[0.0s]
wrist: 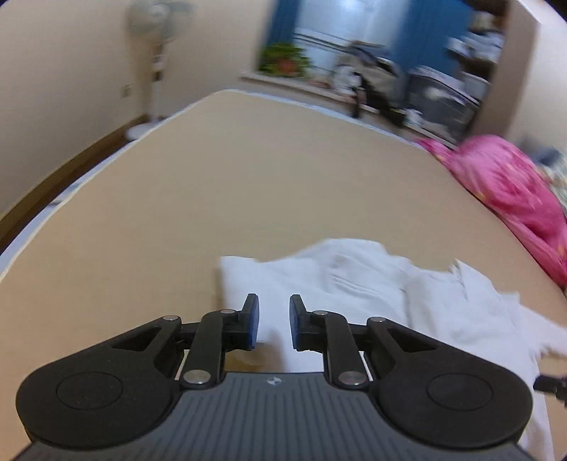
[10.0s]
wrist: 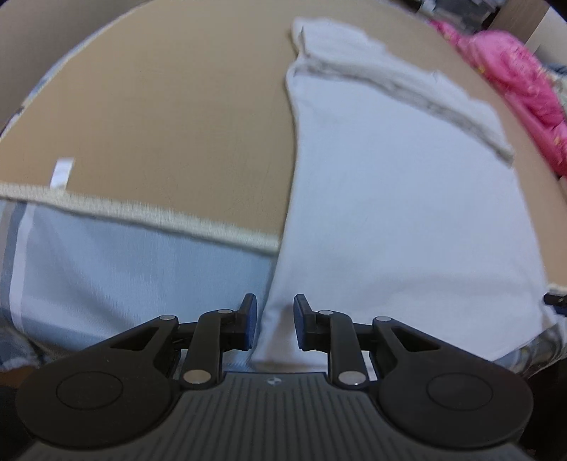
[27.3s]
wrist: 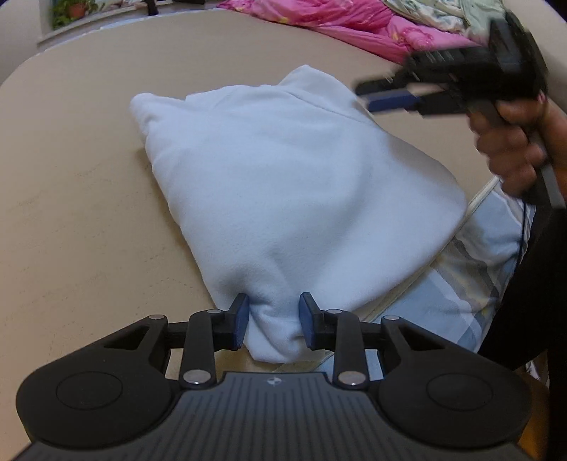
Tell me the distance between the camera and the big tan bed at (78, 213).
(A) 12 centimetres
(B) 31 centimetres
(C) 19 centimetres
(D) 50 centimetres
C
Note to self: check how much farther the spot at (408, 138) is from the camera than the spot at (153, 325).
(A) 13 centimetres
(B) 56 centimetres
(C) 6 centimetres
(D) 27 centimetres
D
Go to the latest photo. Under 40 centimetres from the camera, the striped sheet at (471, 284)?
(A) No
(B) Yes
B
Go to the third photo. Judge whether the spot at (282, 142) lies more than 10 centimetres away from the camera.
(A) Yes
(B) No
A
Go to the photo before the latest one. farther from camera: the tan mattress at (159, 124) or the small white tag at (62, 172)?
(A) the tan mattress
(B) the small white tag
A
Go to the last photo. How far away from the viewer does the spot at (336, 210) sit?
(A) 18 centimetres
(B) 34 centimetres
A
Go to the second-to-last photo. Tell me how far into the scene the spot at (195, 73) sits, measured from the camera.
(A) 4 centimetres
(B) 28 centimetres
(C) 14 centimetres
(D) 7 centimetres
B
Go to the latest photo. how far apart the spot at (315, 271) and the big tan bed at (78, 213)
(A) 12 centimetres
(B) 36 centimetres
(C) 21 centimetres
C
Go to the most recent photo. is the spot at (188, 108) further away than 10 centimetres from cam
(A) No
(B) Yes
B
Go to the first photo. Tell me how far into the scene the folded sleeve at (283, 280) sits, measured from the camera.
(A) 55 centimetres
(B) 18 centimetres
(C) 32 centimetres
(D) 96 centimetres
C
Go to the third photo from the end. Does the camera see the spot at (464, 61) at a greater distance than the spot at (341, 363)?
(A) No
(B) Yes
B
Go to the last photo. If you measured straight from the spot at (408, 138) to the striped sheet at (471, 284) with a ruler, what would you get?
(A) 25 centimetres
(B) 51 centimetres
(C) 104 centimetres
A
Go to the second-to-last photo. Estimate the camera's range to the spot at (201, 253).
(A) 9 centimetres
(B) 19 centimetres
B
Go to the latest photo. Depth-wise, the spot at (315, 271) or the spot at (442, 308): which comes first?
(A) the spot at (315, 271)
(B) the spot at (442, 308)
A
